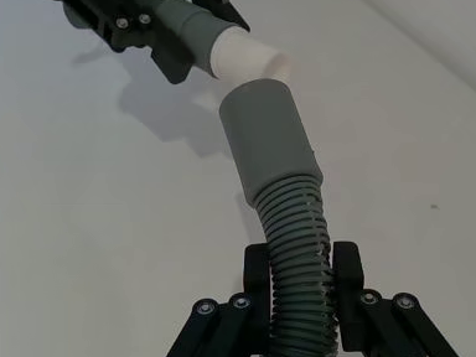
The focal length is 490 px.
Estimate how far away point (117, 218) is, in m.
0.323
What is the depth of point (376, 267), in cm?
32.3
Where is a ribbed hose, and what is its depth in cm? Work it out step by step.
Pixel: (290, 202)
Endpoints: (272, 270), (330, 265)
Apparent span = sqrt((330 - 272)^2 + (270 - 265)^2) = 58 px
True span: about 1.9 cm
Depth = focal length * true span / apparent span = 490 * 1.9 / 58 = 16.1 cm
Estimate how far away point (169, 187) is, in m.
0.343
